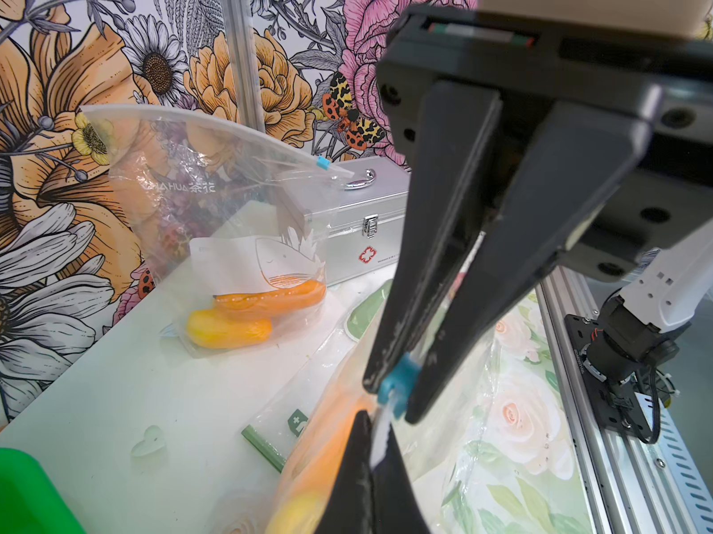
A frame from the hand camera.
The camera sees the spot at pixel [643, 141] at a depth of 0.062 m.
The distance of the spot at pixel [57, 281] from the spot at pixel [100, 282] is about 0.059 m.
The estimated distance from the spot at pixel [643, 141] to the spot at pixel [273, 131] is 0.779 m.
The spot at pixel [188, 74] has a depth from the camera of 0.541 m.
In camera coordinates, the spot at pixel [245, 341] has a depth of 0.478 m.
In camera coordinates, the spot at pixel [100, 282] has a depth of 0.478 m.
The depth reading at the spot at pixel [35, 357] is 0.418 m.
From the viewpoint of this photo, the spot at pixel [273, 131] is 0.737 m away.
